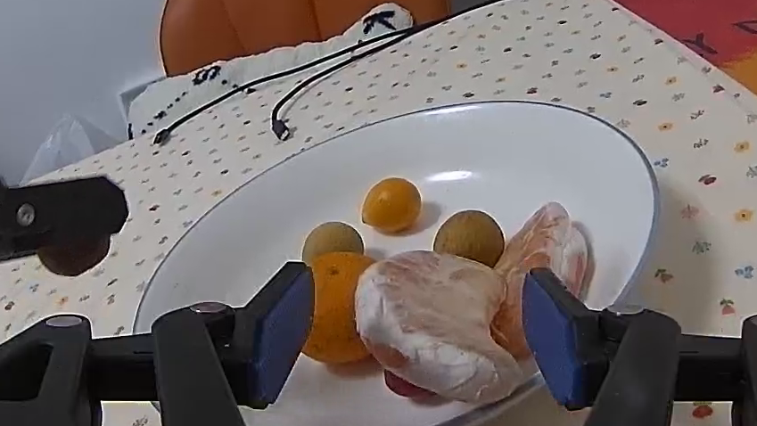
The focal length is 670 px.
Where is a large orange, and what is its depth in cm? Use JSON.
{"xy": [333, 340], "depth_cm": 21.6}
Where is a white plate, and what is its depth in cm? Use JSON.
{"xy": [502, 159], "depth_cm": 30.0}
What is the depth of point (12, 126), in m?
1.728
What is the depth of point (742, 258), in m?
0.221
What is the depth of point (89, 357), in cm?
8.0
